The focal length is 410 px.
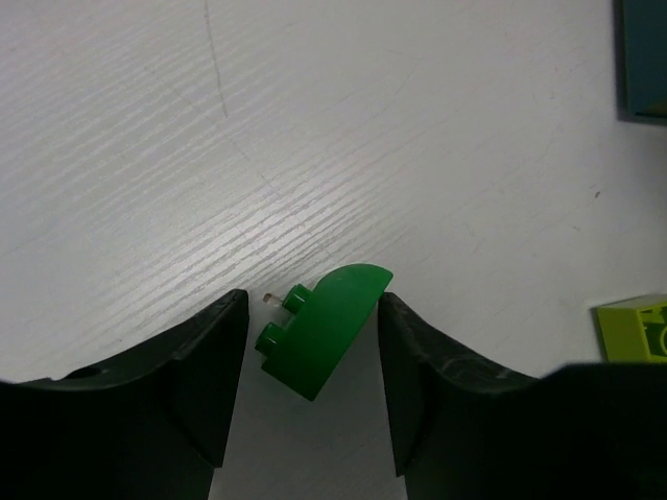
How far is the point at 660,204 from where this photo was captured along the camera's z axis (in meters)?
0.191

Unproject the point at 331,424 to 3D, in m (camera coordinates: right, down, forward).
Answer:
(-0.001, 0.066, 0.155)

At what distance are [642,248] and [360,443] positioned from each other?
0.501 feet

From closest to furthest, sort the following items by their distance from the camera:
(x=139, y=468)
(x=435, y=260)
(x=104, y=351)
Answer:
(x=139, y=468) < (x=104, y=351) < (x=435, y=260)

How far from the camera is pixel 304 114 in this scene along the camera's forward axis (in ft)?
0.546

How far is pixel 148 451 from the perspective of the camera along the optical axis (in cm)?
6.7

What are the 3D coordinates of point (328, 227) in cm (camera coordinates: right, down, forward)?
(-0.2, -0.9, 16.3)

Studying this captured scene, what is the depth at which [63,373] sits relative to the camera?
5.56 inches

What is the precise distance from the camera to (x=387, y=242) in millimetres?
166

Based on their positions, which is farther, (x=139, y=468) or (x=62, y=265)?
(x=62, y=265)

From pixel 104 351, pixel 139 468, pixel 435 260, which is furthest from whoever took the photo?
pixel 435 260

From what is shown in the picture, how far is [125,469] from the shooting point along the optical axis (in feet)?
0.207

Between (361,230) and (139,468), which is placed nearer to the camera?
(139,468)

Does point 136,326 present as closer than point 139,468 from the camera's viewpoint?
No

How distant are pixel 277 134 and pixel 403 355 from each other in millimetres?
106

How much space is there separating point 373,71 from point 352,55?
0.011m

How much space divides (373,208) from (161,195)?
82mm

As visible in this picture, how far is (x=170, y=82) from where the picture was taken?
0.159 metres

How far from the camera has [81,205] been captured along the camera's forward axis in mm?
148

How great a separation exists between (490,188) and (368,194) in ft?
0.176

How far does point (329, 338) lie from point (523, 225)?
0.105 meters

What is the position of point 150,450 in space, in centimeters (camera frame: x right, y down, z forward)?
(-3.1, 3.4, 6.8)

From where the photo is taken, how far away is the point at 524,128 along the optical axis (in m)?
0.183
